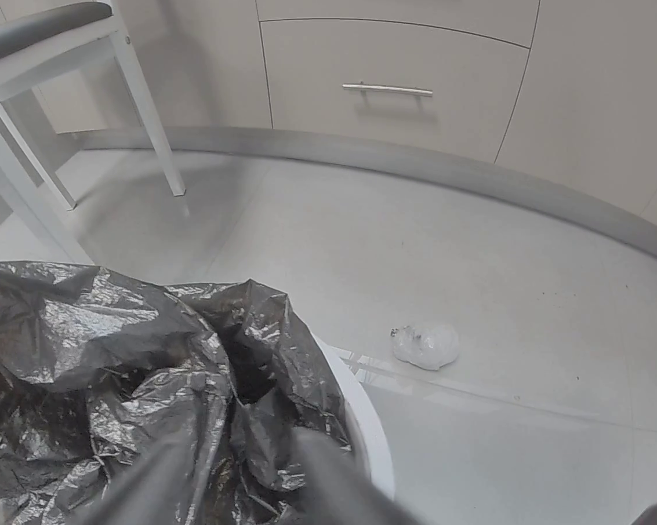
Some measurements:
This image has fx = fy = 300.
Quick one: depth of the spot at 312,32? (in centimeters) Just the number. 45.4
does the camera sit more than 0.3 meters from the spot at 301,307 yep
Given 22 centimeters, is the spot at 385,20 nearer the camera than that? nope
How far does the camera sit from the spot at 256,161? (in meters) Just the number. 0.732
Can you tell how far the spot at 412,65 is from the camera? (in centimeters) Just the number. 47.0
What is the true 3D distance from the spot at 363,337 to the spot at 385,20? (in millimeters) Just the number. 497
